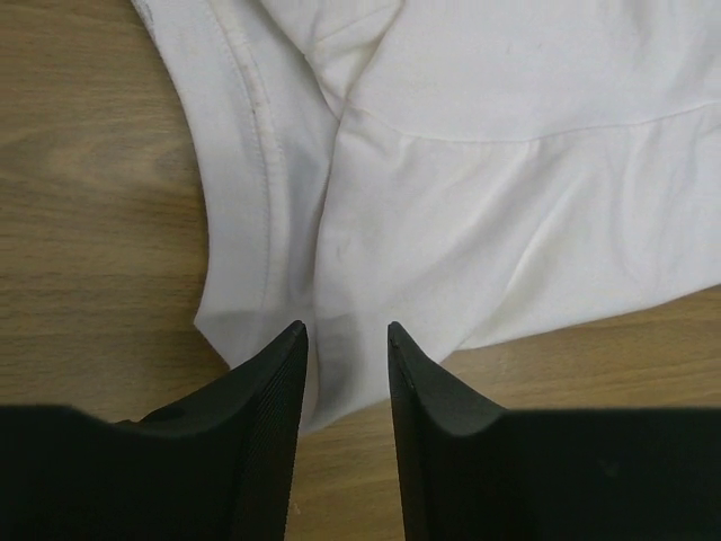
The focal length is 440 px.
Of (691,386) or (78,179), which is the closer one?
(78,179)

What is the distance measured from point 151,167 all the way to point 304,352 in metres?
0.082

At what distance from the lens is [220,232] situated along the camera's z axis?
154 millimetres

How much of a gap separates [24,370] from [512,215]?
18.6 cm

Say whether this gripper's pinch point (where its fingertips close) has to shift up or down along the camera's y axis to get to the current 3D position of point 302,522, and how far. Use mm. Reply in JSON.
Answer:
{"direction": "down", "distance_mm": 87}

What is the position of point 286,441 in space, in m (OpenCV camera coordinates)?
(-0.019, 0.041, 0.108)

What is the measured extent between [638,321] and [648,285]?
30 millimetres

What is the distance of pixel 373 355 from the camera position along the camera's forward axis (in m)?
0.169

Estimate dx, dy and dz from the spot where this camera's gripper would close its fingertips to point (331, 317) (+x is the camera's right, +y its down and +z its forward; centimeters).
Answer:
(-0.5, -0.3, 1.5)

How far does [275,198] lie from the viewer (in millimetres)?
155

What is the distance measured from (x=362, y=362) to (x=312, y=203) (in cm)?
6.2

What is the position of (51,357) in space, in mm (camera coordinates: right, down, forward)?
(-106, 28, 148)

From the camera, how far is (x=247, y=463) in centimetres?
7.4

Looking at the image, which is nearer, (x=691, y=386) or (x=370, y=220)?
(x=370, y=220)

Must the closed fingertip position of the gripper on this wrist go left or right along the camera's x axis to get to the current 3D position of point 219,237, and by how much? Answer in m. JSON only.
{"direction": "left", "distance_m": 0.044}

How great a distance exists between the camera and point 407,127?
0.165 meters

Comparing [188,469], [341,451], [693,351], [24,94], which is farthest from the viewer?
[693,351]

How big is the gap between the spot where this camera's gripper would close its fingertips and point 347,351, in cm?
2.0

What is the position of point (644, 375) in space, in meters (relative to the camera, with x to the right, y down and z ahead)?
(0.157, 0.056, 0.244)

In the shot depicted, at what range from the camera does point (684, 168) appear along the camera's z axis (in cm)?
21.3

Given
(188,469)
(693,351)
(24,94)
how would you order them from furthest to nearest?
(693,351) → (24,94) → (188,469)

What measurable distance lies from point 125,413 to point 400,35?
0.168 meters

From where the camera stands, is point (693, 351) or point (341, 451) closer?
point (341, 451)

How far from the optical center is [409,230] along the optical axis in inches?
6.59

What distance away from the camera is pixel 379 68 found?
0.157m

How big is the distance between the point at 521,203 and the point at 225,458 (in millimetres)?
156

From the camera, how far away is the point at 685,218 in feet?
0.720
